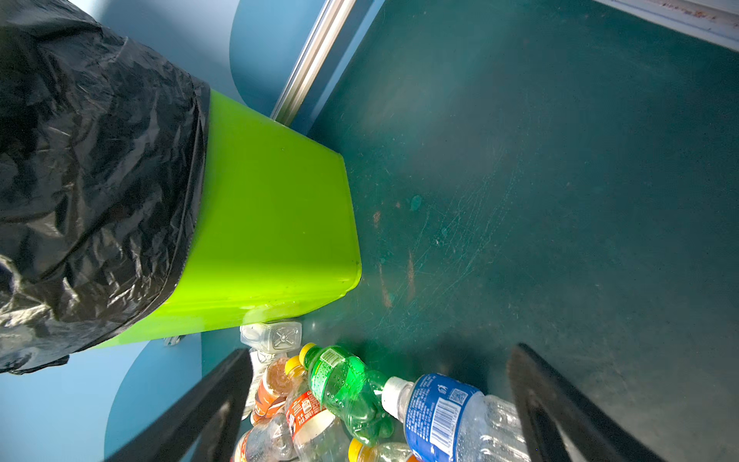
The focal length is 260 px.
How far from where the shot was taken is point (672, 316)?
0.17m

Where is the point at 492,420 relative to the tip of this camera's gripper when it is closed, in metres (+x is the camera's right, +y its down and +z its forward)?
(0.092, 0.097, 0.101)

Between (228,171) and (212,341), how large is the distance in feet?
2.40

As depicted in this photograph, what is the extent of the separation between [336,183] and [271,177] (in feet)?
0.37

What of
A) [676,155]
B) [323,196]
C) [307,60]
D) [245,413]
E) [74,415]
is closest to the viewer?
[676,155]

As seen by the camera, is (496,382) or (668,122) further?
(496,382)

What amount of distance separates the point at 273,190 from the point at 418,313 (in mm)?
225

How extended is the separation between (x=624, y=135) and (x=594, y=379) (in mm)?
172

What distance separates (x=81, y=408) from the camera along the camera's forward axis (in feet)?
2.16

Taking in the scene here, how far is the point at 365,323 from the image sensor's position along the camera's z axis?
0.35 m

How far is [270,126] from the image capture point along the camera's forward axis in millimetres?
365

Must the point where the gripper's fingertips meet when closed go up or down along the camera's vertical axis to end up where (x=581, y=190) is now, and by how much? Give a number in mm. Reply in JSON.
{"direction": "up", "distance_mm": 66}

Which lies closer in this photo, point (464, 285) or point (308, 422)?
point (464, 285)

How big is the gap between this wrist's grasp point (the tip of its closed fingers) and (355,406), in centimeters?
22.2

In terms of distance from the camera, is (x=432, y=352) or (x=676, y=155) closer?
(x=676, y=155)

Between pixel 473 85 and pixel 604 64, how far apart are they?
4.59 inches

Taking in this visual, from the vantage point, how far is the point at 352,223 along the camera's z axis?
406 millimetres

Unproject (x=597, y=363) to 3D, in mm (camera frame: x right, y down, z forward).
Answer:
(163, 103, 187)

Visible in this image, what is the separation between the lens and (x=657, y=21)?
19.5cm

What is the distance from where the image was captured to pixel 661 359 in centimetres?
16.6

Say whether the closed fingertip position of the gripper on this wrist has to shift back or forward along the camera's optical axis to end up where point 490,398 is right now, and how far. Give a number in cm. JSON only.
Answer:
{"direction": "forward", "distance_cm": 11.6}

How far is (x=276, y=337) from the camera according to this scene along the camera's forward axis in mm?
428

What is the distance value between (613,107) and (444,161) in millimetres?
150

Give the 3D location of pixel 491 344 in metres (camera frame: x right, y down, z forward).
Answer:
(0.110, 0.115, 0.239)

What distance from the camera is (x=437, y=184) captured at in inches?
12.29

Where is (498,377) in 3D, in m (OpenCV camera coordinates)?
(0.113, 0.139, 0.231)

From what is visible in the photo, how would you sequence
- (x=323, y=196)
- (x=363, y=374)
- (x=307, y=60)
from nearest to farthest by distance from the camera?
(x=363, y=374) → (x=323, y=196) → (x=307, y=60)
